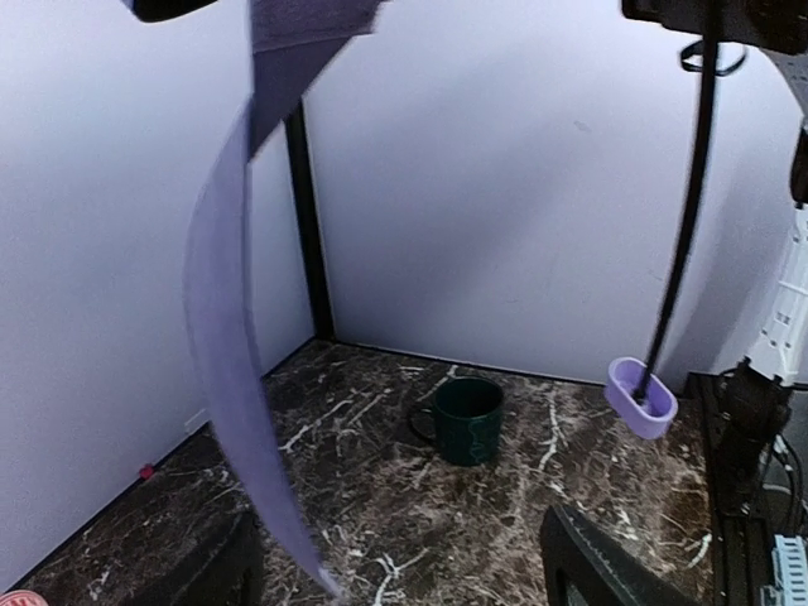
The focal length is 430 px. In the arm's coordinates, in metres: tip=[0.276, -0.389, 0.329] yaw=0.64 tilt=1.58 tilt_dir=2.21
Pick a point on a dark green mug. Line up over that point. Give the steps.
Dark green mug: at (472, 447)
Where the gripper would land: below the picture
Offset right in the picture ≈ 0.064 m
Offset up in the picture ≈ 0.326 m
Picture right, in the arm's axes = (cos(yaw), sin(yaw)) = (cos(0.64), sin(0.64)) = (0.802, 0.597)
Picture up, in the arm's axes = (-sin(yaw), cos(yaw)) = (-0.597, 0.802)
Move = offset right · picture right + offset up · picture up = 0.064 · (0.802, 0.597) + 0.326 · (-0.597, 0.802) = (-0.143, 0.300) m
Goal = tip + move = (0.276, -0.389) + (-0.143, 0.300) = (0.133, -0.089) m
Length of the move = √((-0.143)² + 0.300²) = 0.332 m
Already lined up (within 0.02 m)? 0.332 ≥ 0.02, so no
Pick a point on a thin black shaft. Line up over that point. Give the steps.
Thin black shaft: at (708, 91)
Where the gripper would land: below the picture
Offset right in the picture ≈ 0.124 m
Offset up in the picture ≈ 0.078 m
Picture right, in the arm's axes = (cos(yaw), sin(yaw)) = (cos(0.64), sin(0.64)) = (0.802, 0.597)
Picture up, in the arm's axes = (-sin(yaw), cos(yaw)) = (-0.597, 0.802)
Move = offset right · picture right + offset up · picture up = 0.124 · (0.802, 0.597) + 0.078 · (-0.597, 0.802) = (0.053, 0.137) m
Goal = tip + move = (0.276, -0.389) + (0.053, 0.137) = (0.329, -0.252) m
Length of the move = √(0.053² + 0.137²) = 0.147 m
Already lined up (within 0.02 m)? 0.147 ≥ 0.02, so no
